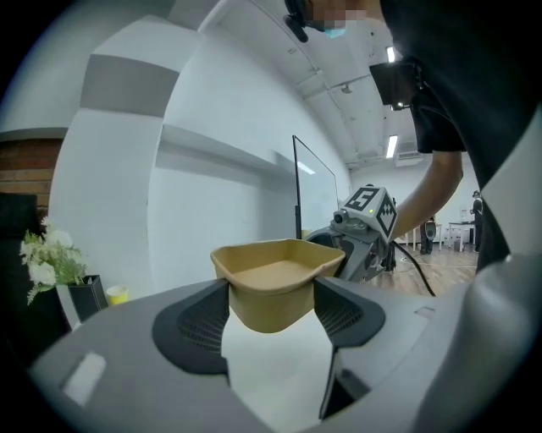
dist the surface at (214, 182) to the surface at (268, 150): 47.3cm
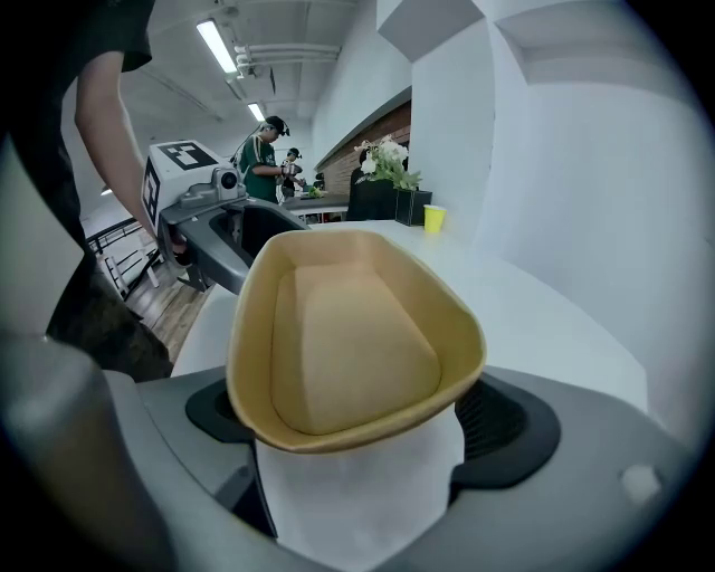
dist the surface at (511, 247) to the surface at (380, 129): 129.8cm
